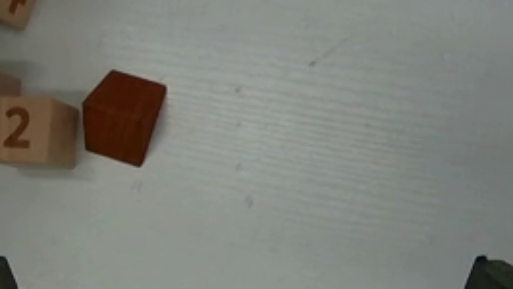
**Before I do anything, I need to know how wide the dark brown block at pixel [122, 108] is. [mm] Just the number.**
32

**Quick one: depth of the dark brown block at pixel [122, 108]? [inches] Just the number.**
13.2

